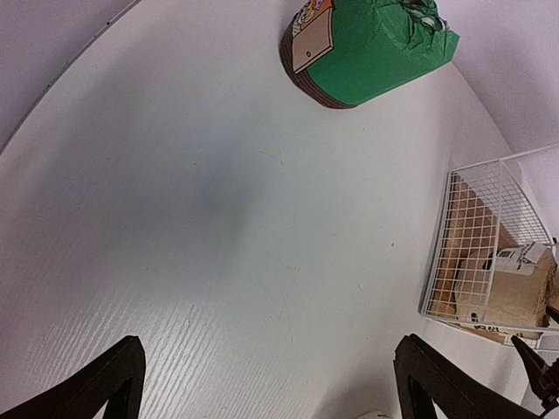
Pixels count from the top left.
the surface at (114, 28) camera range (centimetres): 20.0
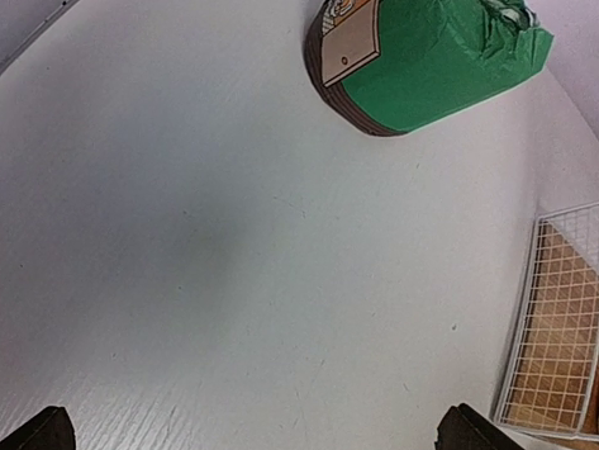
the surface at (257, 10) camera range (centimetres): 27.5
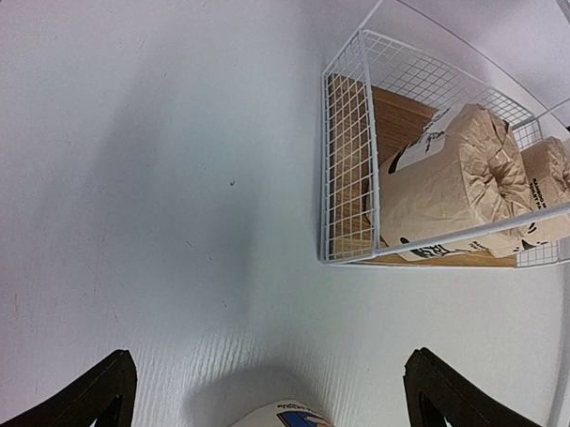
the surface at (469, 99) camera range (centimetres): 40.5
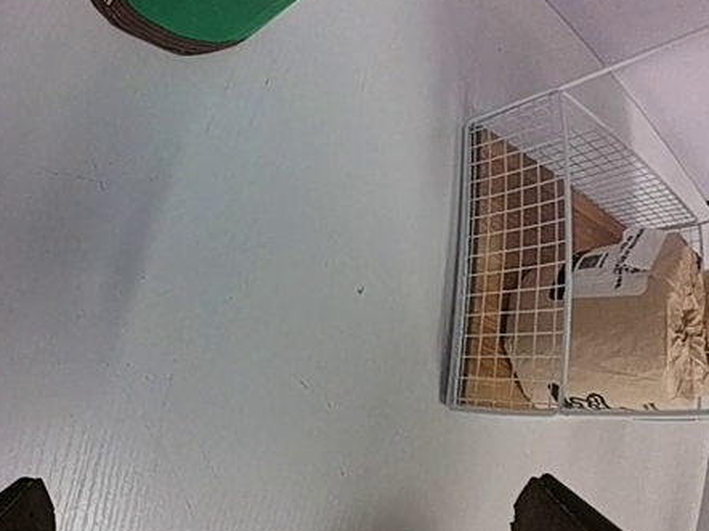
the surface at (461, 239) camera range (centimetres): 36.0
